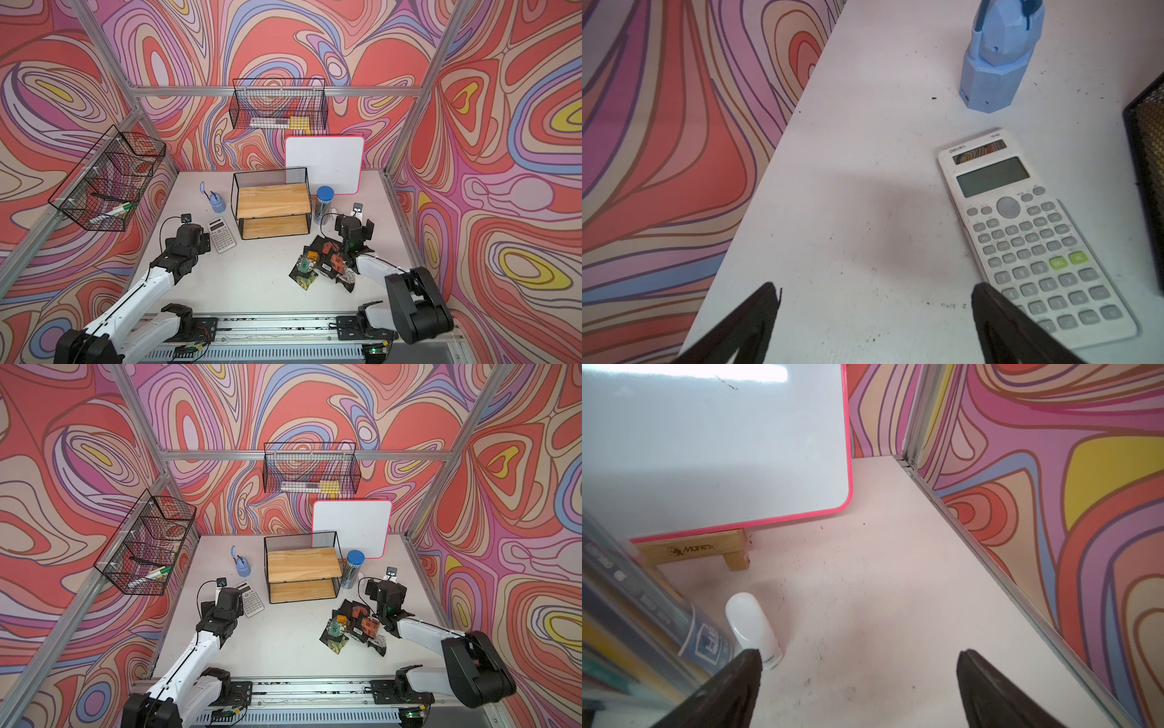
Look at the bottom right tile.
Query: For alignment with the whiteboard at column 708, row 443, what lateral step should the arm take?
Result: Left 5.7 in.
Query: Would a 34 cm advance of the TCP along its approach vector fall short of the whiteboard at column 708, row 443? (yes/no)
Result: No.
